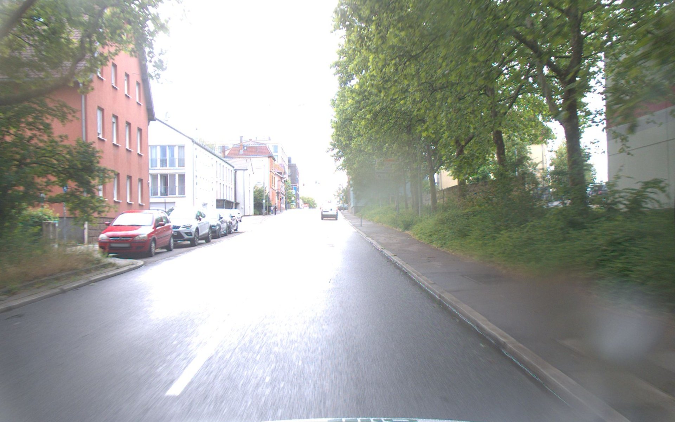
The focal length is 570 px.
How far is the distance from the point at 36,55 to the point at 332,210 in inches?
2263

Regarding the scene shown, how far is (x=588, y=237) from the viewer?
10143 millimetres

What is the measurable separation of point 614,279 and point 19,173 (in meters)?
11.8

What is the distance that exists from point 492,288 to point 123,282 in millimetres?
7339

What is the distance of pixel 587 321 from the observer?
7.14 m

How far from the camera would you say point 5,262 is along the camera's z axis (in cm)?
975

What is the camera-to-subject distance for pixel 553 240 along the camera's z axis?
1188 centimetres

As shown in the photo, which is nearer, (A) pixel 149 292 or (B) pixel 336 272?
(A) pixel 149 292

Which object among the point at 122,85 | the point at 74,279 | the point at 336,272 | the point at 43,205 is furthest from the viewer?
the point at 122,85

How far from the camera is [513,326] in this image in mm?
6934

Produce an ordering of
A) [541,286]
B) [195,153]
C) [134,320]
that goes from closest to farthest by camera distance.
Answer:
1. [134,320]
2. [541,286]
3. [195,153]

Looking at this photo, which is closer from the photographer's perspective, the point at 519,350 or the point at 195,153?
the point at 519,350

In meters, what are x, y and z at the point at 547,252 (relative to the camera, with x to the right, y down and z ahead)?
(4.09, 0.86, 11.35)

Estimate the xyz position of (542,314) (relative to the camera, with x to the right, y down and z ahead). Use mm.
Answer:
(2675, 1374, 7626)

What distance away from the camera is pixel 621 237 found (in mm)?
9305

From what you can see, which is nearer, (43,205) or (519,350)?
(519,350)

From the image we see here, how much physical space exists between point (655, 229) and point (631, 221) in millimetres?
1337

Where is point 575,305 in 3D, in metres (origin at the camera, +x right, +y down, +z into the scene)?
(3.41, 1.36, 8.32)

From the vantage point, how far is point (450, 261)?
15.3 metres

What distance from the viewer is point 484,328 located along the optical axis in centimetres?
724

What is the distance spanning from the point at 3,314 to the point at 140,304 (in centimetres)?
188

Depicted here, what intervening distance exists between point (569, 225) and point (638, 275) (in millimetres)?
4725

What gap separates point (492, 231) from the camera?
15782mm
